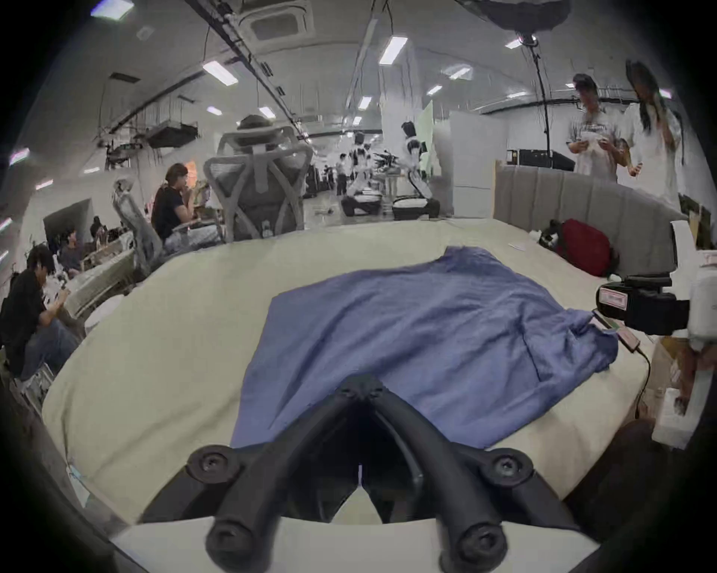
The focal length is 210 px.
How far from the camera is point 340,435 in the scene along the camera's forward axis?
0.247 ft

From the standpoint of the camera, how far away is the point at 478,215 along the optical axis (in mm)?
2968

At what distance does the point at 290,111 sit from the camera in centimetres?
540.7

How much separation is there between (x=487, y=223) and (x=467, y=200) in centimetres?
232.3

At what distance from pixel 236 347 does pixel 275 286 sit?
0.736 feet

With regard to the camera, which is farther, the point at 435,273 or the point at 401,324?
the point at 435,273

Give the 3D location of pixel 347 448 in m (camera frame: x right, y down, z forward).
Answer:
(-0.005, 0.073, 0.078)

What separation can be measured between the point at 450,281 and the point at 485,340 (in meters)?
0.21

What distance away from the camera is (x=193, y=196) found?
125.2 centimetres

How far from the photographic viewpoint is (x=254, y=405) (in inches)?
8.77

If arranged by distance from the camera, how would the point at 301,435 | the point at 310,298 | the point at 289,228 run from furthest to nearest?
1. the point at 289,228
2. the point at 310,298
3. the point at 301,435

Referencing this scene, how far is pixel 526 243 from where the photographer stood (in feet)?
2.34

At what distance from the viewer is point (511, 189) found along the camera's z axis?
35.36 inches

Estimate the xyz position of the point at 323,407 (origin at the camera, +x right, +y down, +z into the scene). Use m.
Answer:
(-0.015, 0.051, 0.081)

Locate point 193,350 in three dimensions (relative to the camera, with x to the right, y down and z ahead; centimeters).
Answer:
(-31.3, 12.0, 31.1)

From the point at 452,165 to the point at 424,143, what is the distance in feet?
1.81

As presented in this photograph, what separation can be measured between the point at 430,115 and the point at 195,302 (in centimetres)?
417.6

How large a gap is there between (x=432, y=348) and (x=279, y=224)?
1.01 m

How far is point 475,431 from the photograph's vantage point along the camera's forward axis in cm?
17.8

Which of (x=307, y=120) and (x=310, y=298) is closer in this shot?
(x=310, y=298)

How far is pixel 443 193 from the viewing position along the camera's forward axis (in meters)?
3.17

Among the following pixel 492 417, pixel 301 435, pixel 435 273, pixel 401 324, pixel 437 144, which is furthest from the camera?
pixel 437 144
